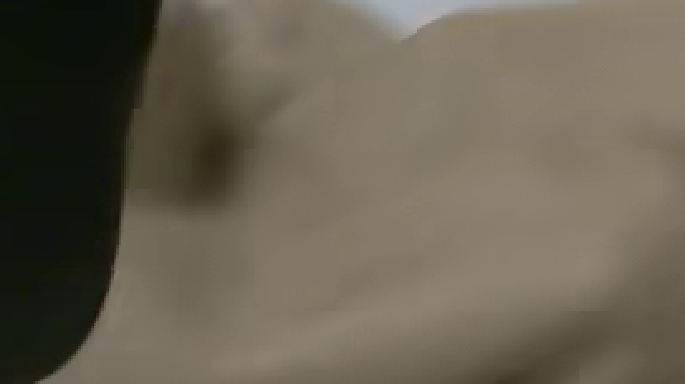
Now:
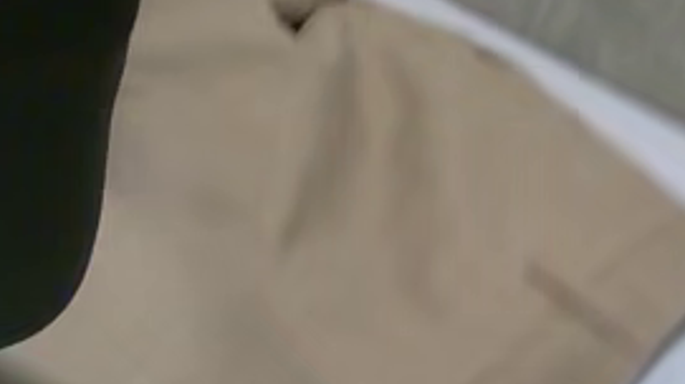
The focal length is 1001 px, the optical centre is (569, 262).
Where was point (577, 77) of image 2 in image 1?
out of view
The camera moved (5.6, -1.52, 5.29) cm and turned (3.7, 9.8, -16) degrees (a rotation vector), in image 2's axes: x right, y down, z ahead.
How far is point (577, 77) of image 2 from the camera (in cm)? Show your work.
Match in image 1: out of view, so can't triangulate
Depth by eye ≈ 68.6 cm
